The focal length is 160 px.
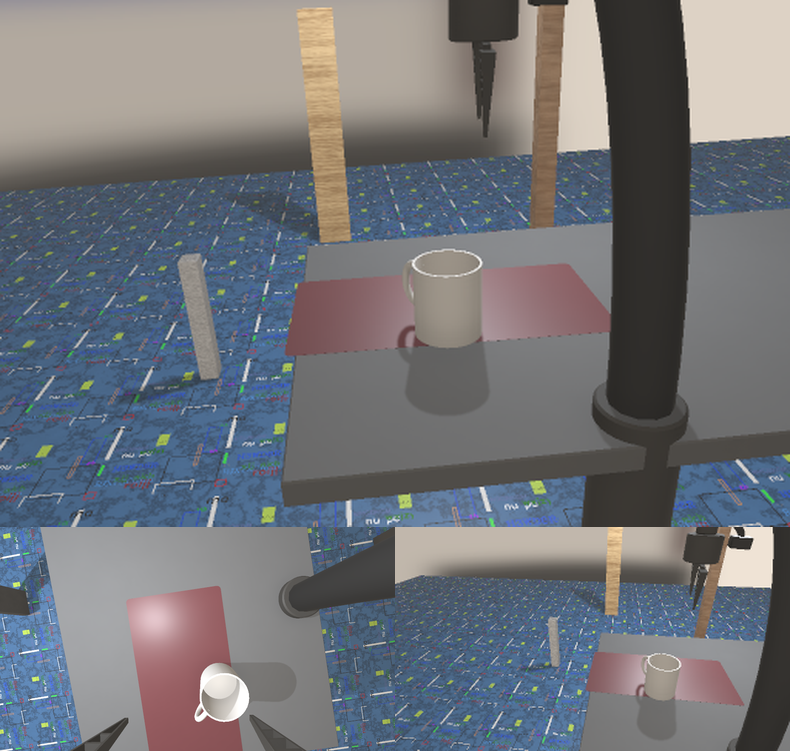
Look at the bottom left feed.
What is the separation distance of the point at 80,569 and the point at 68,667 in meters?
0.234

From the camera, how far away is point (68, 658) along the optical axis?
39.6 centimetres

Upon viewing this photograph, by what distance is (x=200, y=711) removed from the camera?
0.349 m

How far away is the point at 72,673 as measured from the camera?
1.303ft

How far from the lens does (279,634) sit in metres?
0.377

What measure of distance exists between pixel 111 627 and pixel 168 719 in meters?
0.255

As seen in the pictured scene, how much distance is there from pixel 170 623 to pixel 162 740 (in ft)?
0.913

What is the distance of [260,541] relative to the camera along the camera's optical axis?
36.9 cm

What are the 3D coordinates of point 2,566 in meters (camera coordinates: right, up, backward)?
(-1.527, 0.569, -1.302)

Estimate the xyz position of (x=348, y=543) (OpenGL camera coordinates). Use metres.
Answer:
(1.123, 0.707, -1.206)

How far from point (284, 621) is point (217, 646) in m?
0.162

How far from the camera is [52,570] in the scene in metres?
0.388

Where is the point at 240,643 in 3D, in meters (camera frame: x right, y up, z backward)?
(0.101, -0.011, -0.381)

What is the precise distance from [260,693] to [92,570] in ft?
1.596

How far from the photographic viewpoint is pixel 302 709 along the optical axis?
382 millimetres

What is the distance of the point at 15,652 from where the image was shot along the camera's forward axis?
1328 millimetres

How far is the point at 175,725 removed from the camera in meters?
0.394

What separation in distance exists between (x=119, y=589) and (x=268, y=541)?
35.6 cm
